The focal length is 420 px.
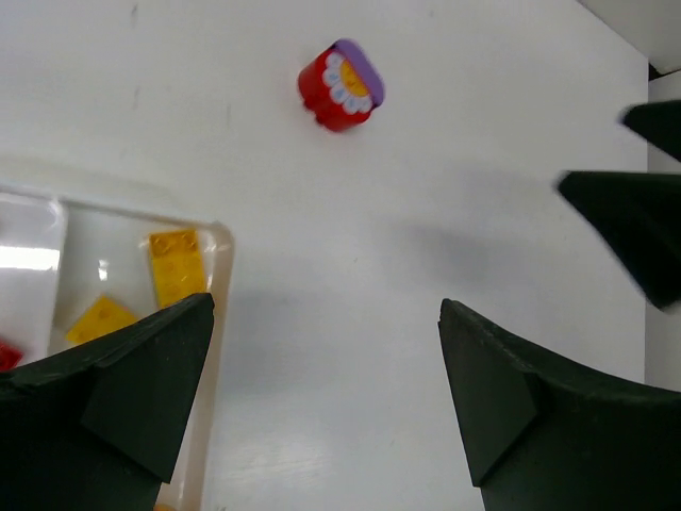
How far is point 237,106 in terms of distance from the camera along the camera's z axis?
32.1 centimetres

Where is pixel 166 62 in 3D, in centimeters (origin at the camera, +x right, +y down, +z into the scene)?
(-12.3, -14.0, 29.3)

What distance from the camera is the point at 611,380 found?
78mm

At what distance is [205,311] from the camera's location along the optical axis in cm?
14.5

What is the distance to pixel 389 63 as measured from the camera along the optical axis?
1.332 feet

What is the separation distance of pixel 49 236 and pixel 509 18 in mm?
546

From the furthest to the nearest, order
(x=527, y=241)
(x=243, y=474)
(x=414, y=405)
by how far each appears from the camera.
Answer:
(x=527, y=241)
(x=414, y=405)
(x=243, y=474)

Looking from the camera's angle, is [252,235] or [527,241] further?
[527,241]

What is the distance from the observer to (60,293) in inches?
9.91

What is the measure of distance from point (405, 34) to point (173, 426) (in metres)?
0.422

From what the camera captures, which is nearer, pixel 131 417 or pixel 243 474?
pixel 131 417

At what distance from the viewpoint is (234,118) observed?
0.319 metres

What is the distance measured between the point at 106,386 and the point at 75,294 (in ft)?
0.682

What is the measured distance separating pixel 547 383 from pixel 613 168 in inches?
28.24

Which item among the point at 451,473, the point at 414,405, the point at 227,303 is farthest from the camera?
the point at 451,473

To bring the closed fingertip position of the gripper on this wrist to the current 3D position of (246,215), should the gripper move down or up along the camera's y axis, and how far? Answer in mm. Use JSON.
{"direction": "up", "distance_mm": 50}

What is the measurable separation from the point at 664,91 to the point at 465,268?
2.050ft

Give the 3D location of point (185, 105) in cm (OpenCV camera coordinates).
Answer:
(-11.2, -11.1, 30.0)

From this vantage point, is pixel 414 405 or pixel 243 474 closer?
pixel 243 474

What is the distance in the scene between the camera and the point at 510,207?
0.503 m

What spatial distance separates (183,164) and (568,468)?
0.964ft

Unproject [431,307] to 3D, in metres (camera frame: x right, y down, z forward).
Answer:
(0.093, 0.049, 0.426)

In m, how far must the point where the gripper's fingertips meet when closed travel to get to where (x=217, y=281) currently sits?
0.162

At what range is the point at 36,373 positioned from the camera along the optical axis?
77 millimetres

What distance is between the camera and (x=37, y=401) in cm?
6.5

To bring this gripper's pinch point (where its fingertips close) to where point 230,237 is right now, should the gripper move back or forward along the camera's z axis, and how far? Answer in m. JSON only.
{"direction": "forward", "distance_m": 0.124}

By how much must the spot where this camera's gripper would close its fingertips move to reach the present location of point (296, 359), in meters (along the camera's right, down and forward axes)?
(-0.030, 0.065, 0.193)
